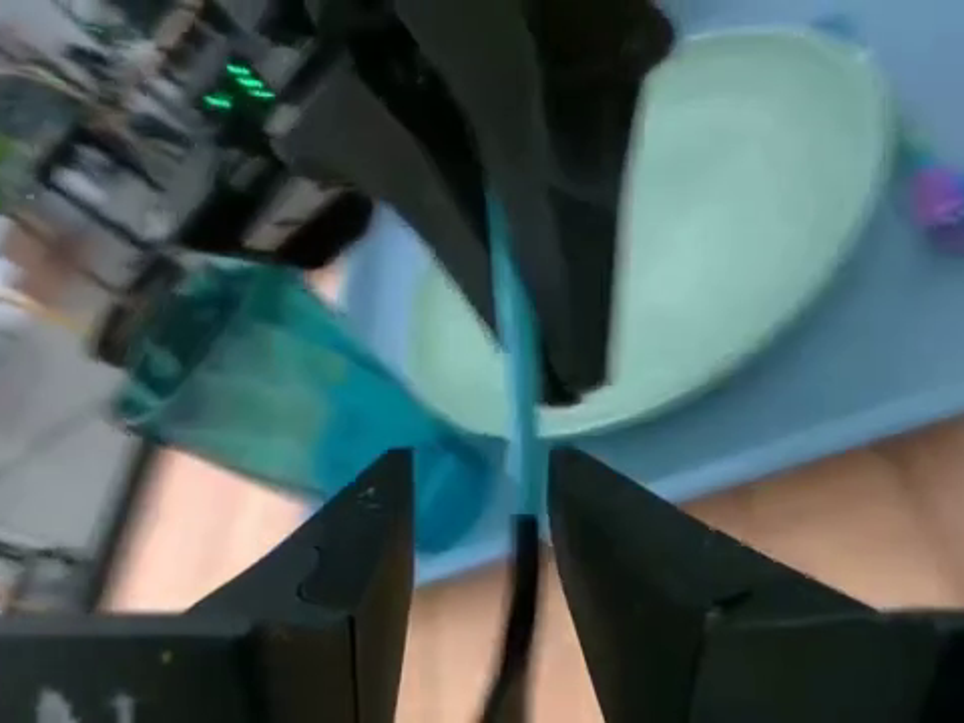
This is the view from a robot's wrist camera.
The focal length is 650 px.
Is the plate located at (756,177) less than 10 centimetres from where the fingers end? nope
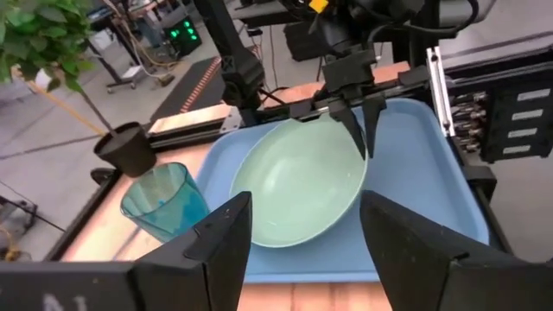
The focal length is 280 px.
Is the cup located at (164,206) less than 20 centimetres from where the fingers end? nope
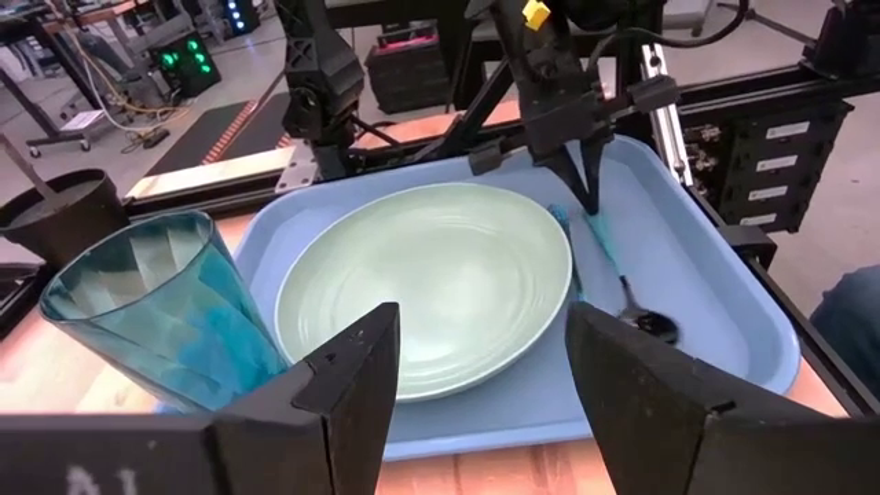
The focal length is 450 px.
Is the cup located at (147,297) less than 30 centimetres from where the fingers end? yep
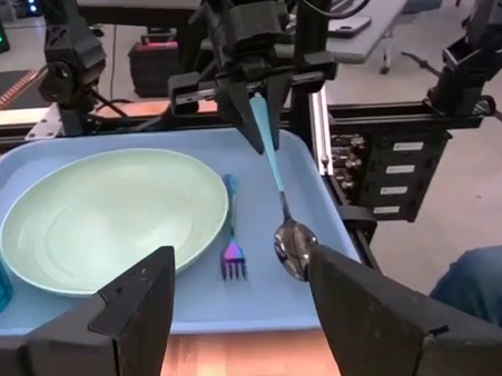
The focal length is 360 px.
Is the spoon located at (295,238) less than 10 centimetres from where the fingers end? nope
